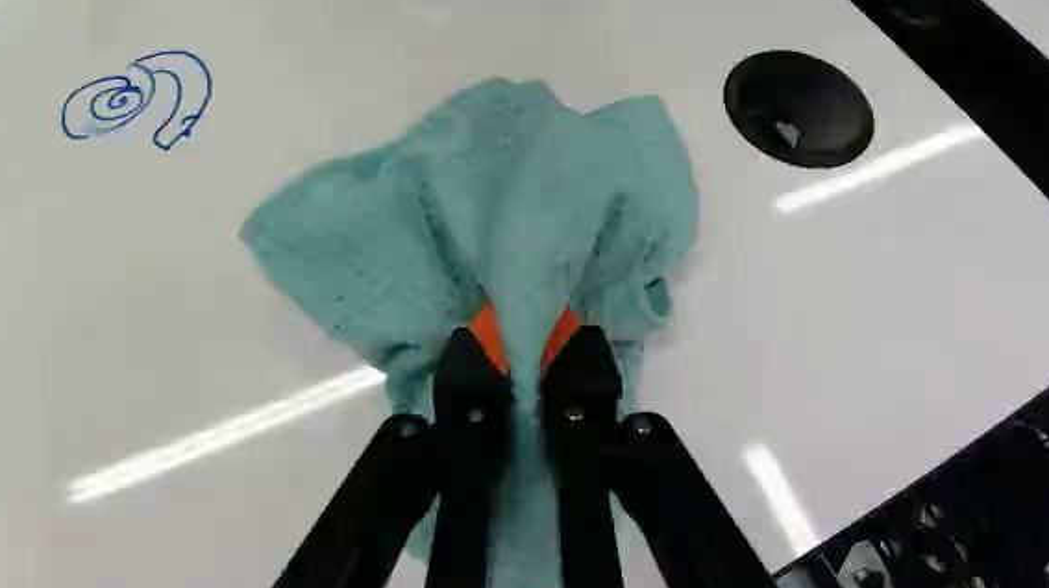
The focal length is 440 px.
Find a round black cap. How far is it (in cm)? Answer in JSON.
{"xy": [802, 110], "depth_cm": 26.5}
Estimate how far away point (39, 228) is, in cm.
22.2
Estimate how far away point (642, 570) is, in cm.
17.0
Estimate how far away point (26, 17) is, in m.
0.282
